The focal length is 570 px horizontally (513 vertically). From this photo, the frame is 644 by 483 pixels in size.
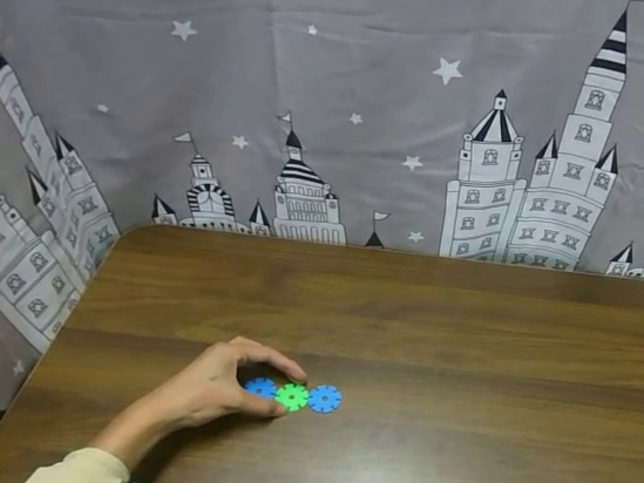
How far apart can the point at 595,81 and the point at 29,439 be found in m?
0.64

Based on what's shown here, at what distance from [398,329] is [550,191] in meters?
0.25

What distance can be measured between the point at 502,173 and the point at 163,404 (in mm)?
417

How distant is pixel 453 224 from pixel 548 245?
0.14m

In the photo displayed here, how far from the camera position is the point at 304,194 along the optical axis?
67.0 cm

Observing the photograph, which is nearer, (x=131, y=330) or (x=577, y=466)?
(x=577, y=466)

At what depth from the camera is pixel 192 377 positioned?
0.50 m

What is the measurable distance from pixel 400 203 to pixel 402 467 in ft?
1.05

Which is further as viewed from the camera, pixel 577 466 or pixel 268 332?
pixel 268 332

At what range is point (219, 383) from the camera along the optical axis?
0.50 m

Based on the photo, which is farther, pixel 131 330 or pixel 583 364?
pixel 131 330

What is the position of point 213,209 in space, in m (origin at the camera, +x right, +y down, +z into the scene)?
(-0.127, -0.042, 0.735)

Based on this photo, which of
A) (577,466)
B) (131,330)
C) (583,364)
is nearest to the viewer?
(577,466)

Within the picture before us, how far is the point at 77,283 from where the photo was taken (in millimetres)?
658

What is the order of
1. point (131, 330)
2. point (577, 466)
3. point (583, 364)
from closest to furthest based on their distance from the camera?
point (577, 466)
point (583, 364)
point (131, 330)

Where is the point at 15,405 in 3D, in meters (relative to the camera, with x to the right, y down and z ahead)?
(-0.276, 0.170, 0.568)

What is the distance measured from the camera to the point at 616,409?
20.64 inches

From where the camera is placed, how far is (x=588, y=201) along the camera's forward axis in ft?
2.03

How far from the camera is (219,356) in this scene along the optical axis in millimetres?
519

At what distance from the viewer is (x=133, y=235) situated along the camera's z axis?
739 mm

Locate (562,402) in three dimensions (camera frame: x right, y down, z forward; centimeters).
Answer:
(24.4, 18.3, 53.4)

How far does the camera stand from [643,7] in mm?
467

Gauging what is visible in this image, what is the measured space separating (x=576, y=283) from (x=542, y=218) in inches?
4.01
